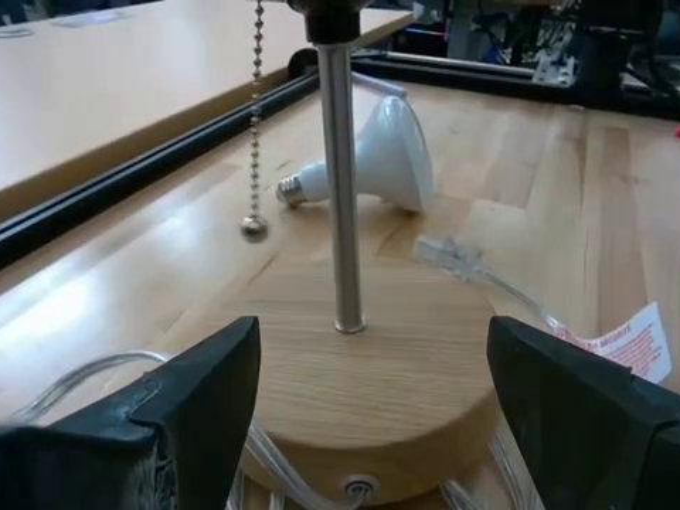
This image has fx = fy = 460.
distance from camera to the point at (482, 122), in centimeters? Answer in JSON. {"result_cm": 57.2}
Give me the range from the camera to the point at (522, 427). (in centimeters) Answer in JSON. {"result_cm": 9.1}
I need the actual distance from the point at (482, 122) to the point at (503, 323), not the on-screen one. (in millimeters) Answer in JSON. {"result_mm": 525}
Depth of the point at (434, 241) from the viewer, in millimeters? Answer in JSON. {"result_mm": 360}
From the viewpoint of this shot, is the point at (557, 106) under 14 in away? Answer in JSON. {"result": false}
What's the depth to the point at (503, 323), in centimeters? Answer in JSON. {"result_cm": 9.9}
